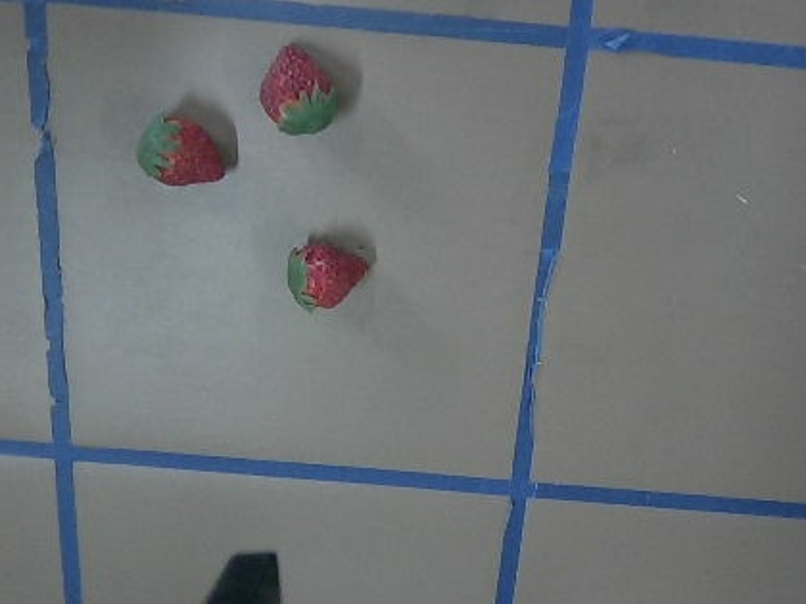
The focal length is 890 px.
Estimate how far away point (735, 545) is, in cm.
48.8
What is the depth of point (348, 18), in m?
0.398
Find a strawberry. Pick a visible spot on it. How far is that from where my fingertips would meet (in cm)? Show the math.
Where the fingertips would meet: at (546, 569), depth ≈ 16.0 cm
Strawberry: at (298, 96), depth ≈ 38.0 cm
Forward = object depth - fingertip depth = 38.0 - 16.0 = 22.0 cm
Right of the fingertips ≈ -8.9 cm
Down from the fingertips ≈ -12.3 cm
Total distance = sqrt(forward^2 + right^2 + down^2) = sqrt(22.0^2 + (-8.9)^2 + (-12.3)^2) = 26.7 cm
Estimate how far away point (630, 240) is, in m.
0.431
